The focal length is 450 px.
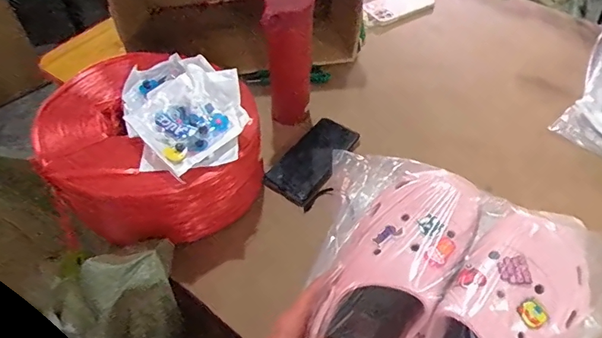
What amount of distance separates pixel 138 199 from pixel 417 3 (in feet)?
2.498

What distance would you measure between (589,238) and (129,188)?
473 mm

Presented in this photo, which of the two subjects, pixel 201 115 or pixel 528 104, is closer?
pixel 201 115

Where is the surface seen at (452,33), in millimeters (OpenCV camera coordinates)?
(315, -282, 935)

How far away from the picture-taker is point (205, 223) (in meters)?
0.589

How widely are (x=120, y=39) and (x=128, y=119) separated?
0.484m

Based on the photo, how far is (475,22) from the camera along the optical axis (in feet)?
3.204

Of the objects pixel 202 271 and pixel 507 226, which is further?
pixel 202 271

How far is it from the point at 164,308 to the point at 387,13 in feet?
2.408

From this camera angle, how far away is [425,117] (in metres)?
0.771

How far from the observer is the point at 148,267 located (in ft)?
1.728

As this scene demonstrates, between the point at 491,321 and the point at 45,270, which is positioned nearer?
the point at 491,321

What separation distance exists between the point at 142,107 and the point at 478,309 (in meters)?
0.433

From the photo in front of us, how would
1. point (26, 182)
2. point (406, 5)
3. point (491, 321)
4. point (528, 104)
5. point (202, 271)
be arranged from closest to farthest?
point (491, 321), point (202, 271), point (26, 182), point (528, 104), point (406, 5)

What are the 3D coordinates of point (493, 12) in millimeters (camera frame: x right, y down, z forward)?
(430, -349, 1005)

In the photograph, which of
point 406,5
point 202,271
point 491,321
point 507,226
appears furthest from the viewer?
point 406,5

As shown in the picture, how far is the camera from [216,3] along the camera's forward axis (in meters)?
0.969

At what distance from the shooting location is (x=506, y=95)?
80.4cm

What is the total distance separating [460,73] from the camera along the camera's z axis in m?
0.842

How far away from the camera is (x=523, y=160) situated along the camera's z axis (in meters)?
0.729

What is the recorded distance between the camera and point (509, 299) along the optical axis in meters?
0.398

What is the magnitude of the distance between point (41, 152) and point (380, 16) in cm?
69.8

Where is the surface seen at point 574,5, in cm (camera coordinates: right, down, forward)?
(72.2, -43.1, 118.7)
